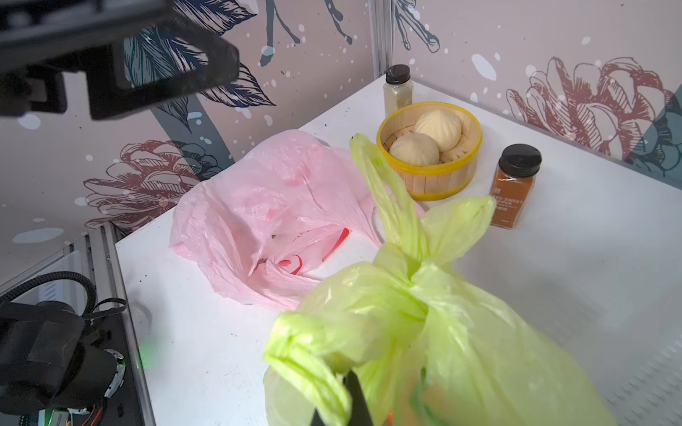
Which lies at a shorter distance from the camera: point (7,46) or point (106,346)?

Point (7,46)

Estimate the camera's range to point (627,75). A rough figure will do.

Approximately 0.43 m

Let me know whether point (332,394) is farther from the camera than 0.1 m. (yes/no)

No

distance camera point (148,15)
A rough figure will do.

Approximately 0.07 m

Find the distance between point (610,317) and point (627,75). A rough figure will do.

Approximately 0.34 m

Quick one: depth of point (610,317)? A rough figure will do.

Approximately 0.31 m

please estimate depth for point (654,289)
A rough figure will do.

Approximately 0.32 m

